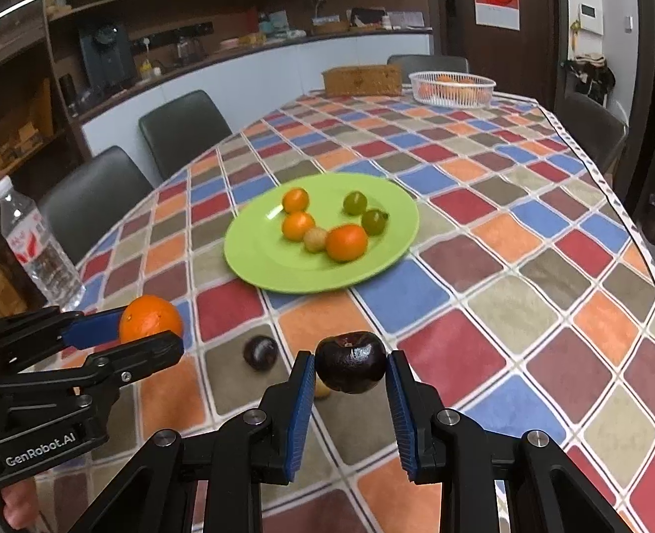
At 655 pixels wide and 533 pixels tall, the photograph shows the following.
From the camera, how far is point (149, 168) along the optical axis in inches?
39.21

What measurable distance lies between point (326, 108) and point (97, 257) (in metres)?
0.702

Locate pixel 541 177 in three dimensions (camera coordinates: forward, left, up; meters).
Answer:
(0.386, -0.337, 0.147)

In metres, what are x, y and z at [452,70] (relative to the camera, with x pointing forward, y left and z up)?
(1.001, -0.496, 0.820)

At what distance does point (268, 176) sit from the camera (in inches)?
19.43

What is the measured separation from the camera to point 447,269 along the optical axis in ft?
0.906

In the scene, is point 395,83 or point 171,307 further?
point 395,83

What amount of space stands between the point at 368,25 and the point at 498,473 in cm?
223.9

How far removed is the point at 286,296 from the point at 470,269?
17.7cm

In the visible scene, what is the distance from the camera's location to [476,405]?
179 millimetres

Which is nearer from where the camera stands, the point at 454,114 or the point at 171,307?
the point at 171,307

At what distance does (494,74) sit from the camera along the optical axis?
1701 millimetres

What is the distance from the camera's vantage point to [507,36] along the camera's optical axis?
1444 mm

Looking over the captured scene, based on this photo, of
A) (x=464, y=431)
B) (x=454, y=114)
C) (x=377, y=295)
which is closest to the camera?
(x=464, y=431)

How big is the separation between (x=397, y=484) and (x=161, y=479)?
0.156 meters

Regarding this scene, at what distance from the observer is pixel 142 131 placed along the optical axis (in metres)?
0.896

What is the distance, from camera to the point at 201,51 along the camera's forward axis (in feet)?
4.395

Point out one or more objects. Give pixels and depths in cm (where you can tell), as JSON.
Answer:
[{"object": "dark plum", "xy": [351, 362], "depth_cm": 11.0}, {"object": "water bottle", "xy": [38, 245]}]
